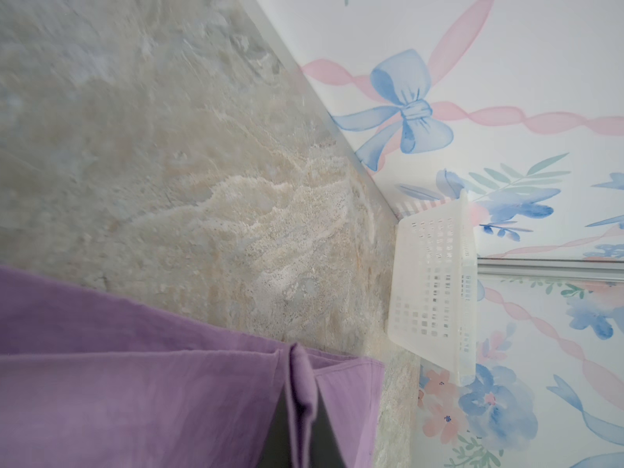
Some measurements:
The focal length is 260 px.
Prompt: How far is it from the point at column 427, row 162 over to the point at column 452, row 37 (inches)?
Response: Best guess: 6.6 in.

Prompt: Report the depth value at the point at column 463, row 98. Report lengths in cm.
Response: Roughly 27.9 cm.

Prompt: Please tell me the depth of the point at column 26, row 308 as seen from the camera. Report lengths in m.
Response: Roughly 0.093 m.

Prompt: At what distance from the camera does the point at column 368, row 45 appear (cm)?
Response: Estimated at 24.3 cm.

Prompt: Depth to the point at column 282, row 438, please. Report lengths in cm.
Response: I'd say 6.4 cm.

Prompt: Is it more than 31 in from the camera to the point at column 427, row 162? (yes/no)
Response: No

